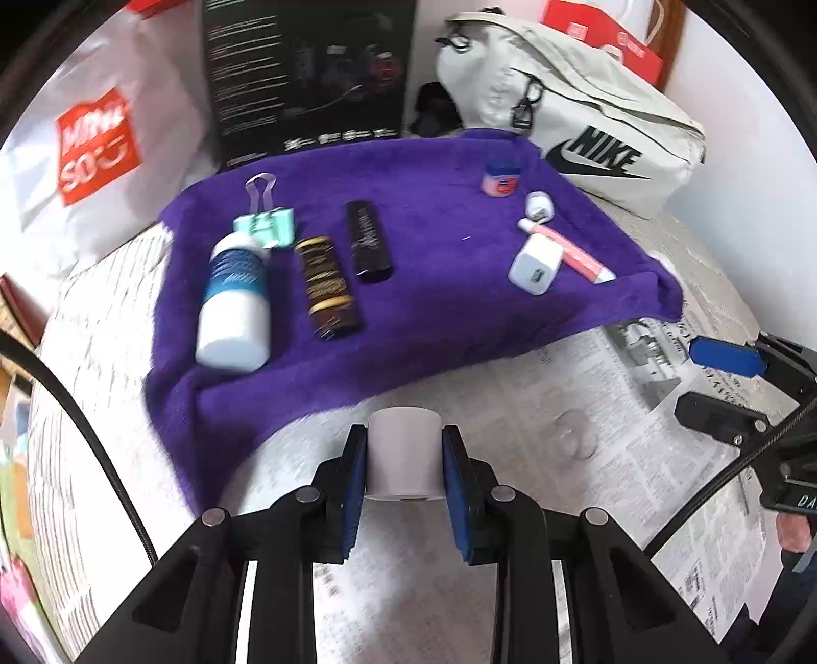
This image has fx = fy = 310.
A point one quarter of the way from the small white cylinder at (403,454) toward the mint binder clip lies on which side of the small white cylinder at (403,454), right or left?
left
Sweeping the gripper from the image's right edge toward its left edge, which object does it meet first, the mint binder clip or the small white cylinder at (403,454)?
the small white cylinder
Would the black tube at (368,241) need a longer hook than the small white cylinder at (403,454) to pull it in to the camera?
yes
If the two objects were slid sideways until they lined up along the camera's line of sight, which would block the other from view, the black tube at (368,241) or the small white cylinder at (403,454)?
the small white cylinder
